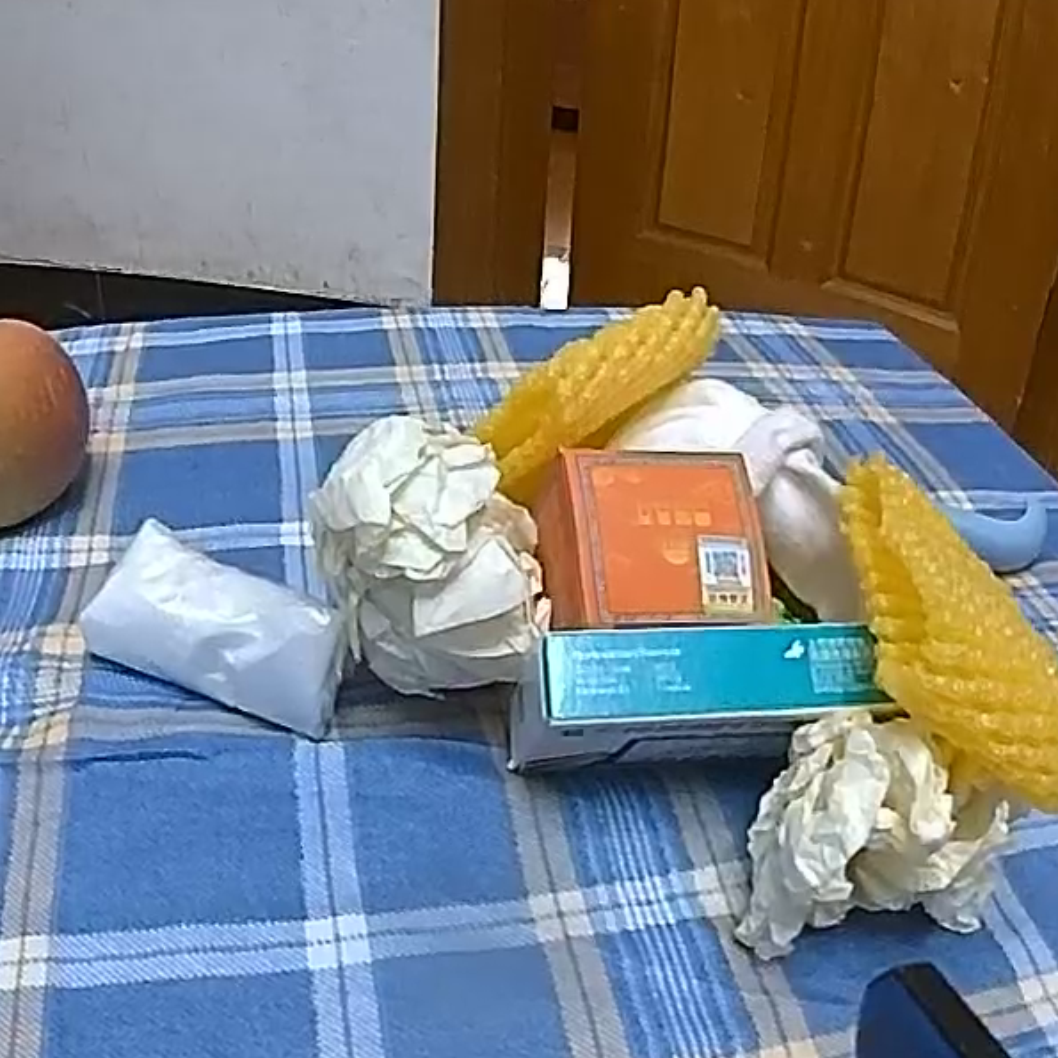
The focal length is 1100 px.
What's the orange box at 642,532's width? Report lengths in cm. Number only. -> 5.0
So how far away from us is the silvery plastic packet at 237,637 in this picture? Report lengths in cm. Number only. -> 25.8
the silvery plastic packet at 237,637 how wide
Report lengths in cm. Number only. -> 3.2
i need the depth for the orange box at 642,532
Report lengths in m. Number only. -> 0.230
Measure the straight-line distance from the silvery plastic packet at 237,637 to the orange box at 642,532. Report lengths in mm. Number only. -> 98
